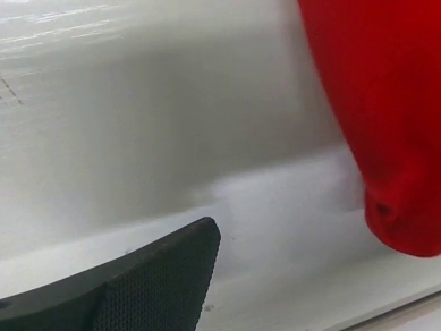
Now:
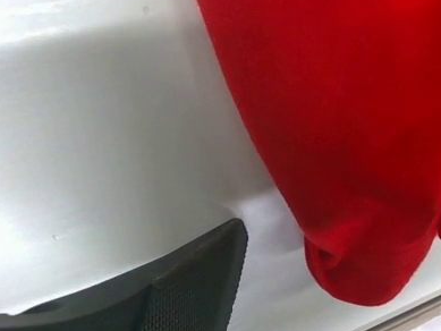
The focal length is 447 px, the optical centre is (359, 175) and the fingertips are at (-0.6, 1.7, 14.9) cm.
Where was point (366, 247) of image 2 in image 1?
[421, 204]
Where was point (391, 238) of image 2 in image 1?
out of view
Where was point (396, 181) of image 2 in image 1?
out of view
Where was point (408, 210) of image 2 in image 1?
out of view
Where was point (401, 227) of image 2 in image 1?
out of view
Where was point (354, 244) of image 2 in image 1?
[409, 202]
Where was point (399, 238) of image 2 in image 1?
out of view
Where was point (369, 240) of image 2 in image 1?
[423, 198]
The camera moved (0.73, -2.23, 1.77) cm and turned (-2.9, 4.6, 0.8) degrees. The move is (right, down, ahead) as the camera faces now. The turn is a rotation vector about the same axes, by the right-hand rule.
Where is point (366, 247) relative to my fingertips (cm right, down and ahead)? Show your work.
Match in image 1: (421, 204)
Lens distortion: small
Corrected for the turn = (421, 204) rotated by (2.9, -4.6, -0.8) degrees = (385, 181)
Shift in y = 181 - 247 = -66 px
Pixels from centre = 181 - 175 = 6 px
Depth = (focal length * move down - pixels from centre * move ahead) / shift = (447 * (-2.23) - 6 * 1.77) / (-66) = (-996.81 - 10.62) / (-66) = -1007.43 / (-66) = 15.3 cm
Right of the camera = (x - centre x) * depth / focal length = (366 - 359) * 15.3 / 447 = 0.2 cm
Down from the camera = (y - centre y) * depth / focal length = (247 - 175) * 15.3 / 447 = 2.5 cm
From the fingertips = (right, down, depth) - fingertips = (0.2, 2.5, 15.3) - (-0.6, 1.7, 14.9) = (0.8, 0.8, 0.4) cm
Between the fingers? yes
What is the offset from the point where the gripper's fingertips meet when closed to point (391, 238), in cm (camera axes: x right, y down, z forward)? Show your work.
Match in image 1: out of view, so can't triangulate
Depth by eye ~ 15.7 cm
Right of the camera = (x - centre x) * depth / focal length = (391 - 359) * 15.7 / 447 = 1.1 cm
Down from the camera = (y - centre y) * depth / focal length = (238 - 175) * 15.7 / 447 = 2.2 cm
From the fingertips = (right, down, depth) - fingertips = (1.1, 2.2, 15.7) - (-0.6, 1.7, 14.9) = (1.7, 0.5, 0.8) cm
Between the fingers? yes
